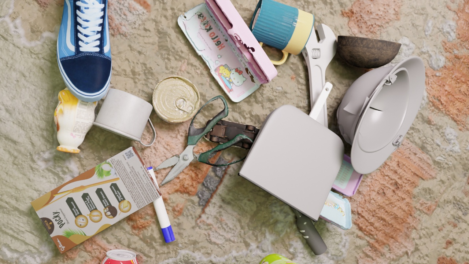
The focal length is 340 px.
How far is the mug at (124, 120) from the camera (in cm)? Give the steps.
Opposite edges: (99, 110), (156, 134)
Real size ≈ 10.9 cm
Apparent size = √((156 - 99)² + (134 - 110)²) = 62 px
Depth = focal length · real size / apparent size = 340 · 10.9 / 62 = 59.8 cm
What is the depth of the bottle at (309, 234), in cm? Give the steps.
Opposite edges: (292, 207), (319, 255)
Real size ≈ 11.1 cm
Apparent size = √((319 - 292)² + (255 - 207)²) = 55 px
Depth = focal length · real size / apparent size = 340 · 11.1 / 55 = 68.6 cm
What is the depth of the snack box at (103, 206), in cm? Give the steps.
Opposite edges: (45, 228), (147, 170)
Real size ≈ 20.3 cm
Apparent size = √((147 - 45)² + (228 - 170)²) = 117 px
Depth = focal length · real size / apparent size = 340 · 20.3 / 117 = 59.0 cm
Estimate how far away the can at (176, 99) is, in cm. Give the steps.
Opposite edges: (152, 99), (200, 99)
Real size ≈ 8.9 cm
Apparent size = 200 - 152 = 48 px
Depth = focal length · real size / apparent size = 340 · 8.9 / 48 = 63.0 cm
